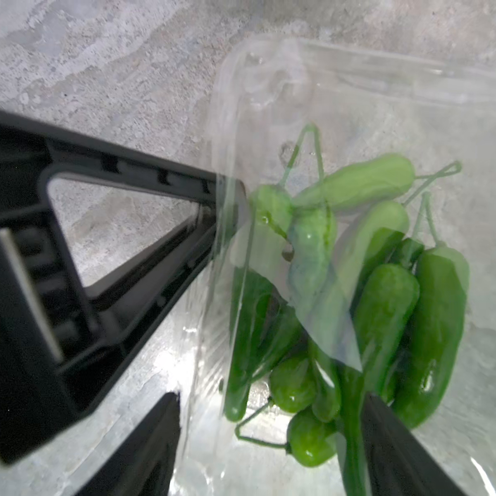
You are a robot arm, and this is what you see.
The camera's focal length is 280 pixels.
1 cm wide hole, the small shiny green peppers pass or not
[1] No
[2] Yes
[1]

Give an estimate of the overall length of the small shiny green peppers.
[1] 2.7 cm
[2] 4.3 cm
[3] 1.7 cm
[2]

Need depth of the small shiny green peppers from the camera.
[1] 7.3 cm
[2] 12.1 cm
[2]

